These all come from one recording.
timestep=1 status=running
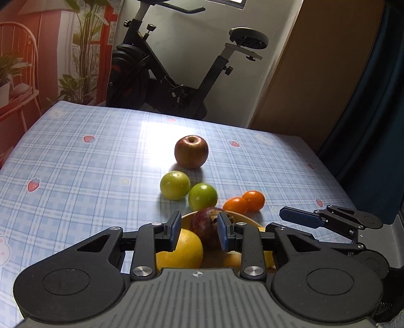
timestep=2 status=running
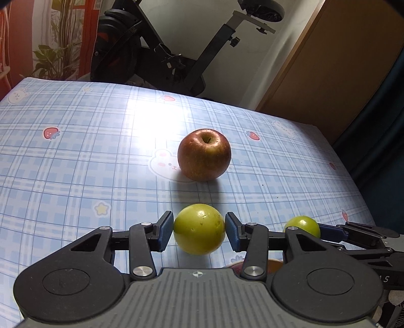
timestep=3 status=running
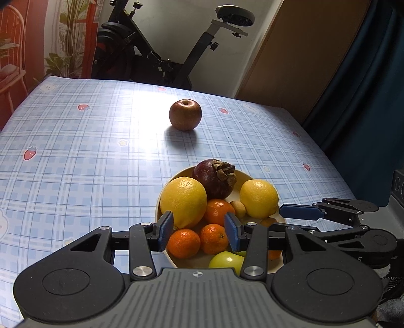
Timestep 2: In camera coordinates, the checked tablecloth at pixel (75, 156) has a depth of 20.2 cm.
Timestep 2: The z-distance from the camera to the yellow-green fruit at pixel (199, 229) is 14.1 cm.
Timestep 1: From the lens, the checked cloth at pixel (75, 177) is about 27.6 cm away.
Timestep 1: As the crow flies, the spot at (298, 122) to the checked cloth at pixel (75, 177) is 73.1 cm.
